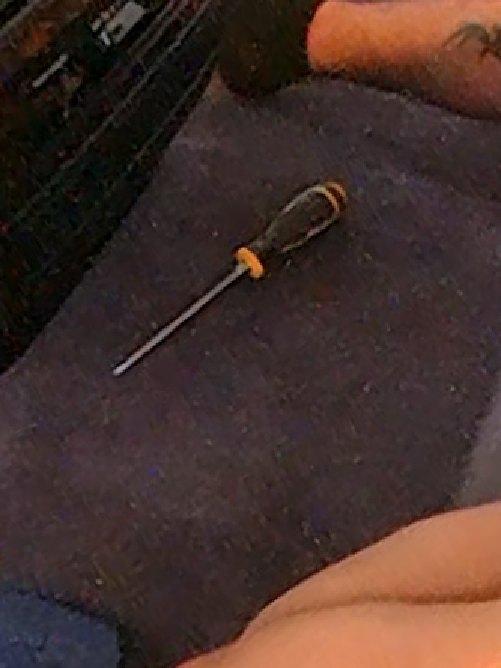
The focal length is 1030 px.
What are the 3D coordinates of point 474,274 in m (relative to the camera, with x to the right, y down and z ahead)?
(0.173, -0.046, 0.788)

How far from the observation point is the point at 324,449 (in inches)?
28.71

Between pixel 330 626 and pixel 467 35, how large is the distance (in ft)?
1.77

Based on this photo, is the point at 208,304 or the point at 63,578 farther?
the point at 208,304

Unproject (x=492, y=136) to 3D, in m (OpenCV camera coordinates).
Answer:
(0.193, -0.158, 0.806)

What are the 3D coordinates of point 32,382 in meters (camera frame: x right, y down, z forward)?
(-0.153, 0.034, 0.741)

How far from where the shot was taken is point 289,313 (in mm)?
788

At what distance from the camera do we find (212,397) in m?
0.76

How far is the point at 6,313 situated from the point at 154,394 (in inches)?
4.67

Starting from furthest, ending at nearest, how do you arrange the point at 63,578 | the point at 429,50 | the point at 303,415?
the point at 429,50
the point at 303,415
the point at 63,578

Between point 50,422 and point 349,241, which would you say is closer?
point 50,422

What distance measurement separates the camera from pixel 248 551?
68.7 centimetres

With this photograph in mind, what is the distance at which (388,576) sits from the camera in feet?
1.49

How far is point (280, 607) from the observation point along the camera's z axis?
44.3 centimetres

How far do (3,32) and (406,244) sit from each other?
38.4 cm

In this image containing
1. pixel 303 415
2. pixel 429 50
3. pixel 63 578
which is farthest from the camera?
pixel 429 50

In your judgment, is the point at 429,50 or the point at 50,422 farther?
the point at 429,50

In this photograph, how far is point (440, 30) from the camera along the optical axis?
2.748ft

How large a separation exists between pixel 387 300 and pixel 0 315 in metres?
0.29

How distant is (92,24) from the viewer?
58.4 cm

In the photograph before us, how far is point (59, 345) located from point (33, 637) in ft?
0.68

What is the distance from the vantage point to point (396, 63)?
2.847 ft

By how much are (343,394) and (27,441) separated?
226mm
